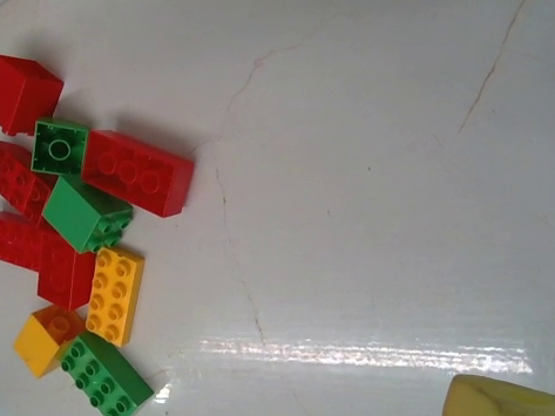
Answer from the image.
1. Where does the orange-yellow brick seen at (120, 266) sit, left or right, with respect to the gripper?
left
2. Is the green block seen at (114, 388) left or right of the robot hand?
left
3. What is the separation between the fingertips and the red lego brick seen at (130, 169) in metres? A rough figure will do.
0.19
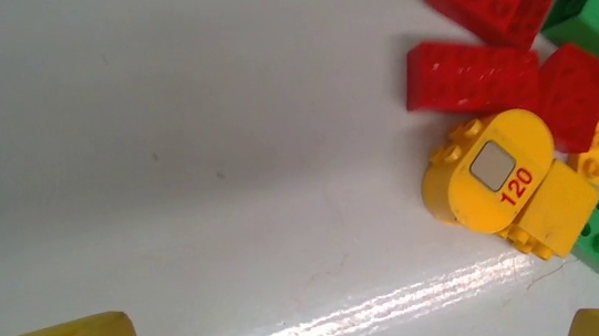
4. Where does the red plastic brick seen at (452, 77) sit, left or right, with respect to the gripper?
right
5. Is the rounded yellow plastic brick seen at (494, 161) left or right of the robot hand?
right
